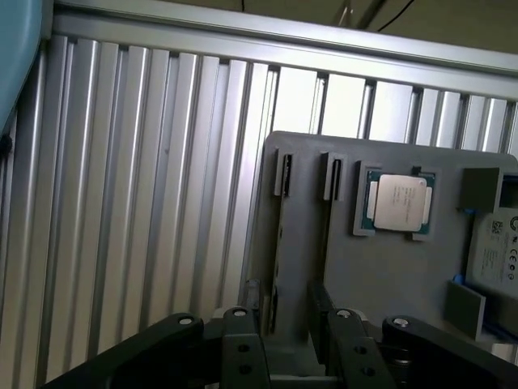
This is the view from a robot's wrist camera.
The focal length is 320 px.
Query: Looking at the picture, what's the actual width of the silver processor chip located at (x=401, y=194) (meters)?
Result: roughly 0.04 m
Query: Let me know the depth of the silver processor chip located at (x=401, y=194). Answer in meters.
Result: roughly 0.24 m
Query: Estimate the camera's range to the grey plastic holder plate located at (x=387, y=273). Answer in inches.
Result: roughly 10 in
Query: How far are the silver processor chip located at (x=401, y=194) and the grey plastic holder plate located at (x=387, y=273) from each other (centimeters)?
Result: roughly 7 cm
